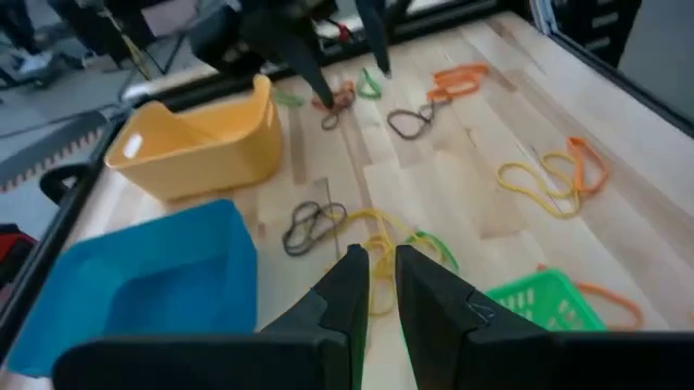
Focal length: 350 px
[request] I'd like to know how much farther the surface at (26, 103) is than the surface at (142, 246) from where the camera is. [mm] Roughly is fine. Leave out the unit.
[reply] 2970
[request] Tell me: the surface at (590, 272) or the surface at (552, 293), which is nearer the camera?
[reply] surface at (552, 293)
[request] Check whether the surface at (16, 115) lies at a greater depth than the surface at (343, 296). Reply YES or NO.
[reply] YES
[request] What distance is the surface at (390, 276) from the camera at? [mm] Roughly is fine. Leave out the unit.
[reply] 318
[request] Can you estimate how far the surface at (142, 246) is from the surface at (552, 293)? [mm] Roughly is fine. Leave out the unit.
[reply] 371
